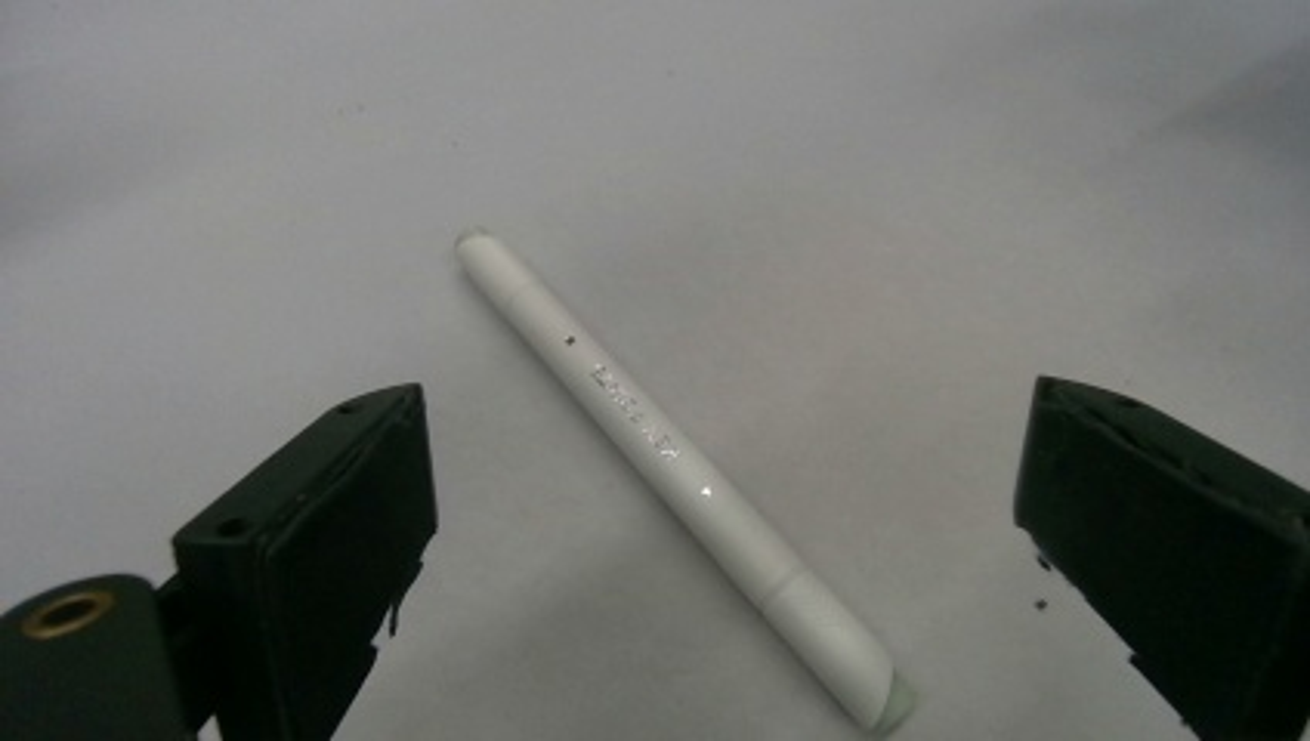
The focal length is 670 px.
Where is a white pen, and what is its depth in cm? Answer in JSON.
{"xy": [829, 640], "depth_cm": 12.5}
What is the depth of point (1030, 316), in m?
0.18
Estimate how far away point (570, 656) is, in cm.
13.0
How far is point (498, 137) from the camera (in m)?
0.21
